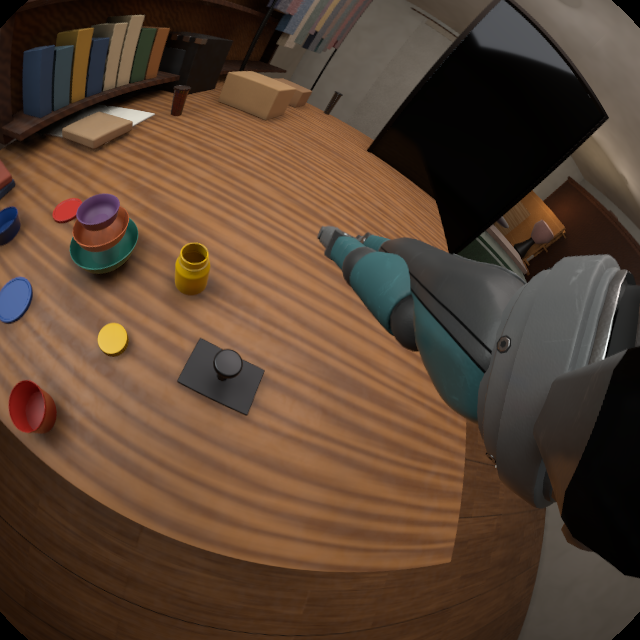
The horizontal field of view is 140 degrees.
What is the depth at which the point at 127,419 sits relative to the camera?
12.03 inches

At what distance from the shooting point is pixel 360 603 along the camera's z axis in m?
0.796

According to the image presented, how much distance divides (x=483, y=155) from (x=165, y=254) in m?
1.757

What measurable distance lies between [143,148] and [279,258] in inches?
24.02

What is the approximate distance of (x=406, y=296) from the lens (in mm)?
88

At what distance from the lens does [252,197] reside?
66.9cm

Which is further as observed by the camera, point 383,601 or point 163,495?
point 383,601

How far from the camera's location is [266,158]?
0.810 m

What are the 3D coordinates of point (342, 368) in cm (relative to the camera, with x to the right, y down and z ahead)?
(4.7, 10.2, 54.2)

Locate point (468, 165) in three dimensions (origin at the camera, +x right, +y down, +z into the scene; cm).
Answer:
(94.0, -97.8, 126.4)

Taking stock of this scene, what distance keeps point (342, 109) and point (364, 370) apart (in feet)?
17.397

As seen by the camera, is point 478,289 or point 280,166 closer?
point 478,289

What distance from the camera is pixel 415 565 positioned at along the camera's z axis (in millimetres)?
373

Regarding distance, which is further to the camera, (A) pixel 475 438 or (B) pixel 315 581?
(A) pixel 475 438

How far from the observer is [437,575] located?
3.361 feet

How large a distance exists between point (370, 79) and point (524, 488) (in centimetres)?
551.4

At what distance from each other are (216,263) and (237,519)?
486 millimetres

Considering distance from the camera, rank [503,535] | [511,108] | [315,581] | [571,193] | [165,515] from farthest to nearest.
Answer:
[571,193], [503,535], [511,108], [315,581], [165,515]

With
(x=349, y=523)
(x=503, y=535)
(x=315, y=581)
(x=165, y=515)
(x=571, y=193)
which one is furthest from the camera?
(x=571, y=193)

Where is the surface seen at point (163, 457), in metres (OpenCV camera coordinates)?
(-0.237, 0.209, 0.308)

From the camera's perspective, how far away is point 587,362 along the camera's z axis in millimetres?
26

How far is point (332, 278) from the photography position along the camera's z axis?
657 mm

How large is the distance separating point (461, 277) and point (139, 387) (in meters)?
0.443
